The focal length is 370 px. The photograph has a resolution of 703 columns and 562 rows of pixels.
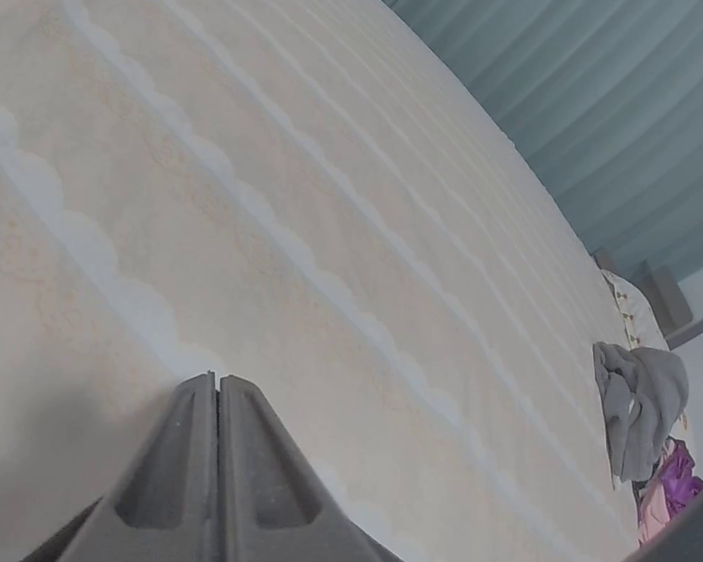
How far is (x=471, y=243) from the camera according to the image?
348 millimetres

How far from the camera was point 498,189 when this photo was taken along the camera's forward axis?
558 mm

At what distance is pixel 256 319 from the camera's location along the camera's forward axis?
0.139m

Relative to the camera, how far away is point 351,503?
14.0 centimetres

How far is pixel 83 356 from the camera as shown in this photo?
0.284ft

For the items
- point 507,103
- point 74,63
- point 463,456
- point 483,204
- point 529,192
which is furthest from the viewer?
point 507,103

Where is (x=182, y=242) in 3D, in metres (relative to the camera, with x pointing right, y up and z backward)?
(-0.061, 0.013, -0.126)

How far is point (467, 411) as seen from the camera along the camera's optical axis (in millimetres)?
226

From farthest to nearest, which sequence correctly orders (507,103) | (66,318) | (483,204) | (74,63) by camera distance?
(507,103), (483,204), (74,63), (66,318)

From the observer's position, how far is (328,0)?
1.538ft

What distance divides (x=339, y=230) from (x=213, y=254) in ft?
0.277

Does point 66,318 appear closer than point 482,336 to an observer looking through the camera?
Yes

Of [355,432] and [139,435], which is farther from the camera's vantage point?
[355,432]

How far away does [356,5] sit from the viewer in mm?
603

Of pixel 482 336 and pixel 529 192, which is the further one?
pixel 529 192

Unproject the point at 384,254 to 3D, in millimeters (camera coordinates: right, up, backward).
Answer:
(20, 15, -227)

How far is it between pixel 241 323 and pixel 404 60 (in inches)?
23.94

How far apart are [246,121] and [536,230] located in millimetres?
595

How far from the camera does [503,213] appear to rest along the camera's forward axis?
0.504 metres

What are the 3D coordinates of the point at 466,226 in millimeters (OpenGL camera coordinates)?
(109, 47, -360)

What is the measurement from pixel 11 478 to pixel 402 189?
0.928ft

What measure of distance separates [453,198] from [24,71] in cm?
35.9

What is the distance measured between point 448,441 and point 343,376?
0.080m
